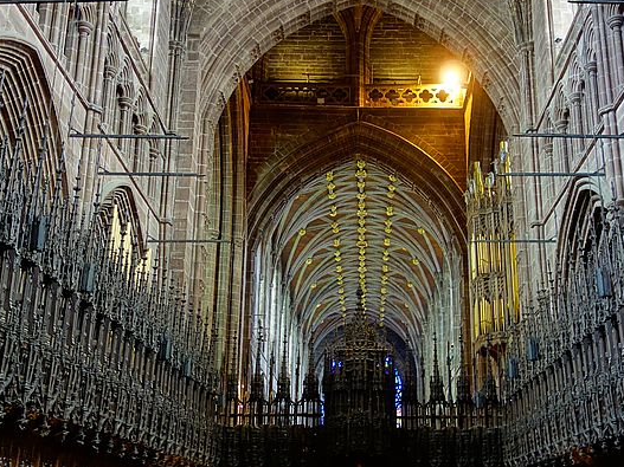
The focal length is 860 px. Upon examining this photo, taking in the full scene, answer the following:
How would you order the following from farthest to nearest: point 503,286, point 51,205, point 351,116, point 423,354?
point 423,354
point 351,116
point 503,286
point 51,205

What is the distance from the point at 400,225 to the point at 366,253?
571cm

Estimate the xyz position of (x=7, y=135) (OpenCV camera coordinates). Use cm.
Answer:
(-378, -122, 1096)

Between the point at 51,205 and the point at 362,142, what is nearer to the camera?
the point at 51,205

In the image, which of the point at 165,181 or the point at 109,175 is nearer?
the point at 109,175

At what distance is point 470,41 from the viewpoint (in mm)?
19682

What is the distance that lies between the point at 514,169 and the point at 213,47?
7.25 metres

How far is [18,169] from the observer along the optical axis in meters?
8.77

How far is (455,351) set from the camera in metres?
31.0

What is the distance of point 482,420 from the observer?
1808 cm

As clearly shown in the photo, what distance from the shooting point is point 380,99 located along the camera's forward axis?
26.9m

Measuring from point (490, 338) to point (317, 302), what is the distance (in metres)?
29.5

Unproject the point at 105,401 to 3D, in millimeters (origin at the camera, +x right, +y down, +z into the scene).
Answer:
(-2562, 2096, 10910)

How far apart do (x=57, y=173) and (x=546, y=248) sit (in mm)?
9566

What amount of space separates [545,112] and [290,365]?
27082mm

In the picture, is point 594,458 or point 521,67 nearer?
point 594,458

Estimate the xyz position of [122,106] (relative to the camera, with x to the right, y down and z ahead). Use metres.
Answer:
(-3.23, -2.16, 14.94)

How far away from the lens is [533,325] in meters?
15.3

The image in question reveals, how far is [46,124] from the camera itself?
451 inches

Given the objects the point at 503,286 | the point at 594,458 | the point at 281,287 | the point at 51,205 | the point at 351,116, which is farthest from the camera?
the point at 281,287

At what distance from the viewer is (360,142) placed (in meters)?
27.2

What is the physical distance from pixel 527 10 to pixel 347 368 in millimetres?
8906

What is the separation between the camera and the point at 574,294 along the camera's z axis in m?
12.6
